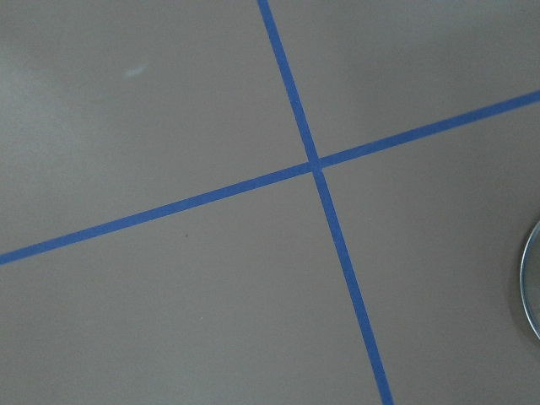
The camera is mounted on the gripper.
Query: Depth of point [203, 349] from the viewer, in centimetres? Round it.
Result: It's roughly 38 cm from the lens.
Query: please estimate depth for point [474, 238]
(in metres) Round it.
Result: About 0.37 m from the camera.
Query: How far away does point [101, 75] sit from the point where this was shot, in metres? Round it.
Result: Its depth is about 0.39 m.
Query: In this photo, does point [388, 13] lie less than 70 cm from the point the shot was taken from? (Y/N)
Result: Y
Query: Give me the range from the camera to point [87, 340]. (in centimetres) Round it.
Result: Roughly 38 cm from the viewpoint.
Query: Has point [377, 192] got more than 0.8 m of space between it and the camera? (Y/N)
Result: N
